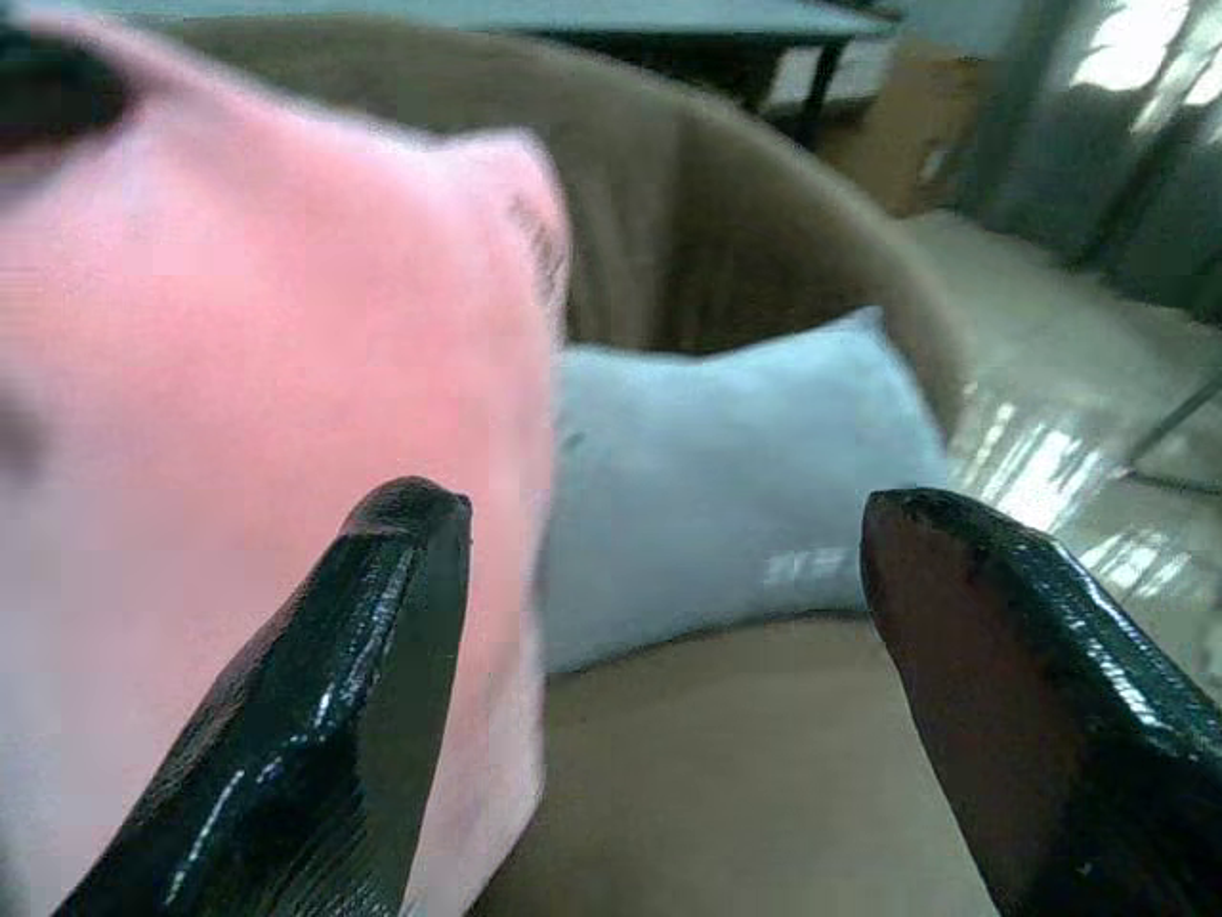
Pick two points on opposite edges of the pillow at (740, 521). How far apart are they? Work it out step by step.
Actual size ~ 19.2 cm
Opposite edges: (719, 357), (753, 620)
Size in the image = sqrt((753 - 719)**2 + (620 - 357)**2) = 265 px
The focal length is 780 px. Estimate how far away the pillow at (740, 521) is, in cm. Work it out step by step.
Depth = focal length * actual size / size in the image = 780 * 19.2 / 265 = 56.5 cm
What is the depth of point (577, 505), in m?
0.494
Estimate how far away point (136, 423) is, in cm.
19.1
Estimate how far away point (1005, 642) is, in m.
0.072
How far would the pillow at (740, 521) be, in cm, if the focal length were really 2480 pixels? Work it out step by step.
Depth = focal length * actual size / size in the image = 2480 * 19.2 / 265 = 179.7 cm
